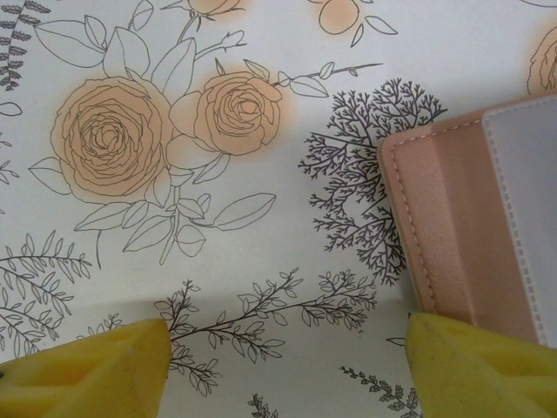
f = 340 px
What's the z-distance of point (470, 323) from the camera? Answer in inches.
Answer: approximately 3.6in
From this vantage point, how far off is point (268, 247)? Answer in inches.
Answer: approximately 4.1in
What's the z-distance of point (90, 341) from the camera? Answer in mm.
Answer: approximately 77mm
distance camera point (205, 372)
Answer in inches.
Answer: approximately 4.1in
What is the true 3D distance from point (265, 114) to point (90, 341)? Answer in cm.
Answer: approximately 7.6cm
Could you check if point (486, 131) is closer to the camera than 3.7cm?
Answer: no
